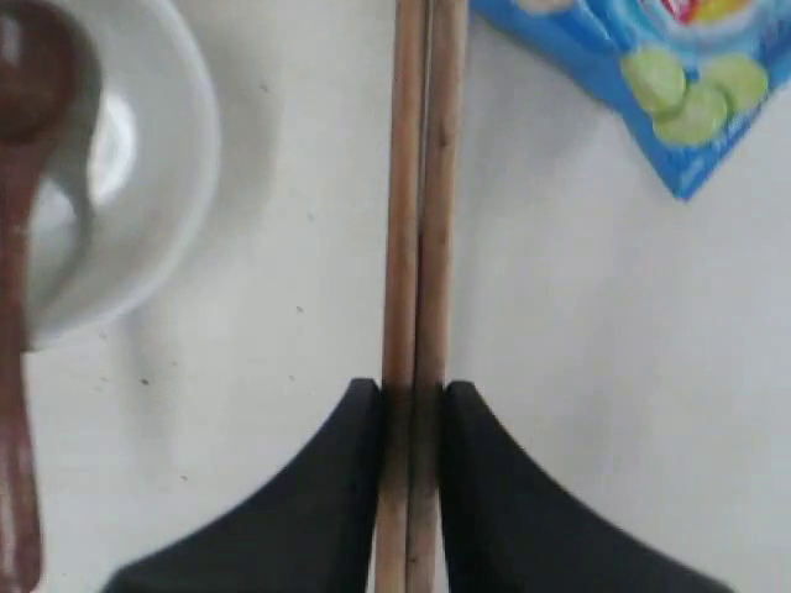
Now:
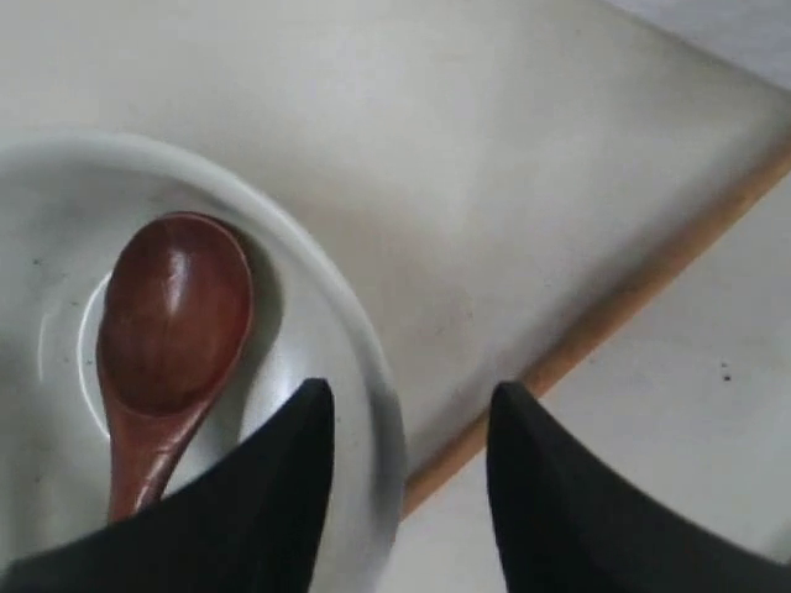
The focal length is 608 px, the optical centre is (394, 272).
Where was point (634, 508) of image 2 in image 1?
on the gripper
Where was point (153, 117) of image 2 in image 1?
out of view
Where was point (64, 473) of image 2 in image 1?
out of view
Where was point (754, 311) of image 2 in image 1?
[245, 26]
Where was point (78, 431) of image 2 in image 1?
out of view
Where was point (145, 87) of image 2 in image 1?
out of view
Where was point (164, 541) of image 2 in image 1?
on the gripper
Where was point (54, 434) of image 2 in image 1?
out of view
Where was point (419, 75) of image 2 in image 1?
out of view
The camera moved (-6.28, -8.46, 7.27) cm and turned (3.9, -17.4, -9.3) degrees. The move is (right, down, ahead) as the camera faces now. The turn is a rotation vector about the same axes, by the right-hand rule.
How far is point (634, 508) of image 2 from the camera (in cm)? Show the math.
Same point in image 1: it moves with the camera, so can't triangulate
Depth ≈ 7.4 cm
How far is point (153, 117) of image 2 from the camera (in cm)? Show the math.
Same point in image 1: out of view, so can't triangulate
Depth ≈ 16.9 cm
